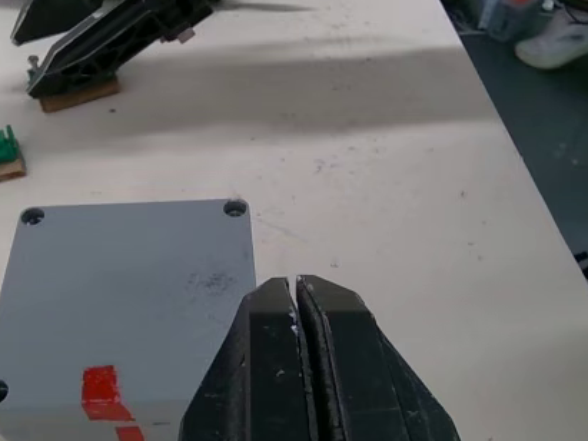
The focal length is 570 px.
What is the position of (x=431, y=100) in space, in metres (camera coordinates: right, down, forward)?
(0.077, -0.068, 0.333)

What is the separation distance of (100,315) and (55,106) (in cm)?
18.0

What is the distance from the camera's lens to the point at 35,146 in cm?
27.6

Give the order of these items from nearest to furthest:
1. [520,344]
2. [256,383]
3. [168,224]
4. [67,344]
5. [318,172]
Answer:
[256,383]
[67,344]
[168,224]
[520,344]
[318,172]

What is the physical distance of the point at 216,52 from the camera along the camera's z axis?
0.34 metres

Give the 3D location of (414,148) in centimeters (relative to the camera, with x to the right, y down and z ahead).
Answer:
(6.2, -3.7, 30.2)

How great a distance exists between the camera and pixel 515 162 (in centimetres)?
30.3

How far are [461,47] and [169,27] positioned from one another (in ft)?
0.63

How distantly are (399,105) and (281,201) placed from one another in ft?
0.34

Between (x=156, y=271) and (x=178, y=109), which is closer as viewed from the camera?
(x=156, y=271)

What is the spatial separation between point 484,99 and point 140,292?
9.94 inches

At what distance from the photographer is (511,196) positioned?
0.28 meters

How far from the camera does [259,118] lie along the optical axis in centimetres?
30.6

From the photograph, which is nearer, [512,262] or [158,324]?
[158,324]

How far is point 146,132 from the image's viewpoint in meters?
0.29

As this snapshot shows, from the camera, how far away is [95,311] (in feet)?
0.50

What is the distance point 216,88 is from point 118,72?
0.06 metres

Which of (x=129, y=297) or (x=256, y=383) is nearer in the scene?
(x=256, y=383)

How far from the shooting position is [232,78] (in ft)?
1.08

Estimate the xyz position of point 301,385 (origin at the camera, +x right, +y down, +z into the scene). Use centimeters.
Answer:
(0.1, 1.9, 6.6)

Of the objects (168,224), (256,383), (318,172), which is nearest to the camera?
(256,383)

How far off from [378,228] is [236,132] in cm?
9.1

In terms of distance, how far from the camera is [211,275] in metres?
0.17
